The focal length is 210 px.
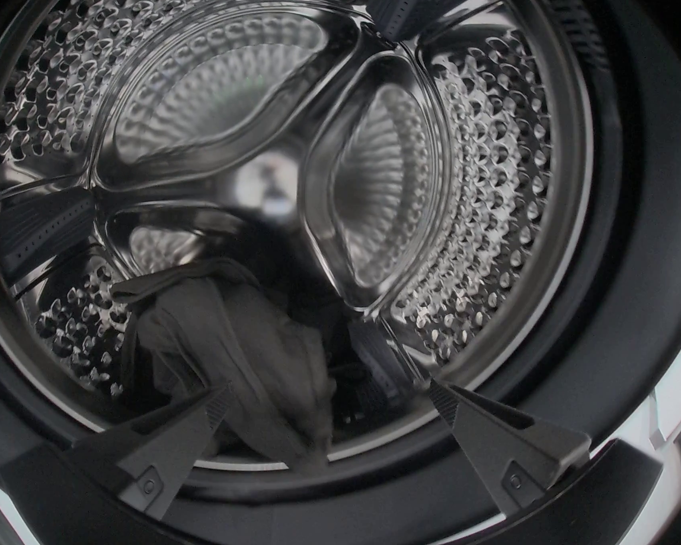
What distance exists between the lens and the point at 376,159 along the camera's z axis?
246mm

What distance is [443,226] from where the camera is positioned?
0.27 metres

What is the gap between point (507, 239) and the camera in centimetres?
18.5

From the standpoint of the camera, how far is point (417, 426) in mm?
109

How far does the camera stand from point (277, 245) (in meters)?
0.24

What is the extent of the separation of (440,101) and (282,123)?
0.631 ft

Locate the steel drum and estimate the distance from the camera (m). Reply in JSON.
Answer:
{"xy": [454, 174], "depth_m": 0.238}

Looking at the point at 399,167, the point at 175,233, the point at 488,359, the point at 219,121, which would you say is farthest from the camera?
the point at 399,167

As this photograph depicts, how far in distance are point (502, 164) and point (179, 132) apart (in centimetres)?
34.7

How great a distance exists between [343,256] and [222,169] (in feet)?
0.60

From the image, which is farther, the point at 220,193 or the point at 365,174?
the point at 365,174

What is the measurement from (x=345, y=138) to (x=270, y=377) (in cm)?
24.5

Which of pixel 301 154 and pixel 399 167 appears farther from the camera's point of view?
pixel 399 167

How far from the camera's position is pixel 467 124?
0.619 ft

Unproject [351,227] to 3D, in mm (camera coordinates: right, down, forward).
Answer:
(15, -61, 274)

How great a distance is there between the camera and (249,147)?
180 mm

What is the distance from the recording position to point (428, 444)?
3.83 inches

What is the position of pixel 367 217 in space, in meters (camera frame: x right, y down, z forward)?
(0.037, -0.076, 0.282)
